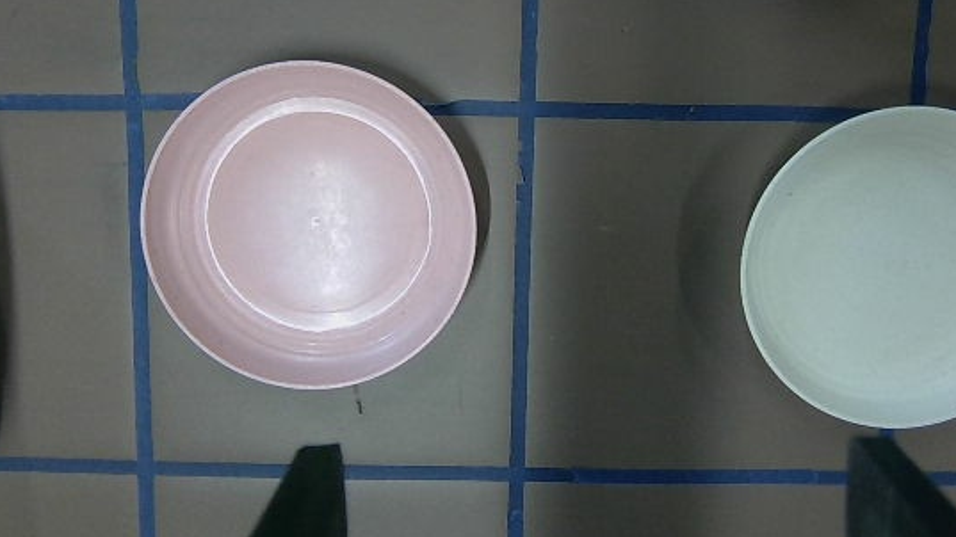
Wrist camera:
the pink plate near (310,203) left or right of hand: left
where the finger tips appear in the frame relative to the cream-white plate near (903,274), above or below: below
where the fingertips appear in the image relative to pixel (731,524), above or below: above
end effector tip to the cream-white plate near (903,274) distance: 16.7 inches
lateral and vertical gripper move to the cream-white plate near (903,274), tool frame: right by 8.7 inches, then down by 2.1 inches
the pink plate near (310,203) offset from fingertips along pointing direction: 14.0 inches
